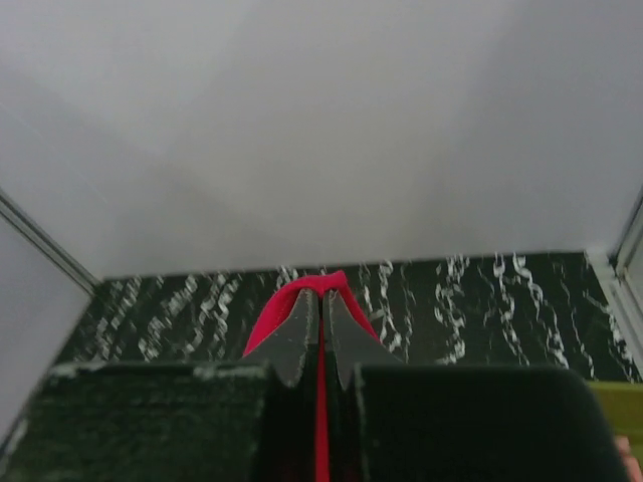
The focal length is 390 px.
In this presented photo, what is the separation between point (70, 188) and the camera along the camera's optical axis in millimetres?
770

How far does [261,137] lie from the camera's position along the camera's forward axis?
2.083 ft

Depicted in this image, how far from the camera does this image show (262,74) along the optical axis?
21.92 inches

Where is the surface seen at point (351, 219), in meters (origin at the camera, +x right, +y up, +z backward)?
(0.049, 0.049, -0.753)

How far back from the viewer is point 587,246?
0.740 meters

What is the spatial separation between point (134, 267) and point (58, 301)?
0.615 feet

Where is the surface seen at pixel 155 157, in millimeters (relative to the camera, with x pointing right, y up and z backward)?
(-300, 155, -689)

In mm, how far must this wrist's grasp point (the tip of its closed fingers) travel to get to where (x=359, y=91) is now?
478

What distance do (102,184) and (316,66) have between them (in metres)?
0.486

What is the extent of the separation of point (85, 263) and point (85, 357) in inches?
9.82

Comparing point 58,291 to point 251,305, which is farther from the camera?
point 58,291

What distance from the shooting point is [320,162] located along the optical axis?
66.1 cm

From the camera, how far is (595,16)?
0.460 m

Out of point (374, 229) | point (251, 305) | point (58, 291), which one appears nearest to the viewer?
point (374, 229)

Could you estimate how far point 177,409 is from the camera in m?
0.032

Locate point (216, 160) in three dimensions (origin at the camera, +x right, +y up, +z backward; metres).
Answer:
(-0.189, 0.148, -0.680)

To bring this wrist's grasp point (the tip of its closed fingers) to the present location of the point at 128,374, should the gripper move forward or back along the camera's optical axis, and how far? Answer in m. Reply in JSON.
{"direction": "back", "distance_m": 0.115}

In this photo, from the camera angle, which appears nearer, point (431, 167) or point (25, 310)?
point (431, 167)

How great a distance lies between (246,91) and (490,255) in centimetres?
54.7

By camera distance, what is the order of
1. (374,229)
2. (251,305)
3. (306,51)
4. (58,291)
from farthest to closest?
1. (58,291)
2. (251,305)
3. (374,229)
4. (306,51)

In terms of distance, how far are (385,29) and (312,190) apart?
0.964 feet

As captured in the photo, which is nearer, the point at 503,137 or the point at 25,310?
the point at 503,137

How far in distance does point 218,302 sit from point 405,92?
575 mm

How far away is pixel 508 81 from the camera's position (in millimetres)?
527

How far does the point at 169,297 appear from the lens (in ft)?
2.968

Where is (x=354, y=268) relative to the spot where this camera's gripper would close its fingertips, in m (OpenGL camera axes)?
(0.062, -0.030, -0.688)

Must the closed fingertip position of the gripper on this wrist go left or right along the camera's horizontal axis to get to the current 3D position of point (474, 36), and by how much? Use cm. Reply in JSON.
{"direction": "right", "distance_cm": 18.9}
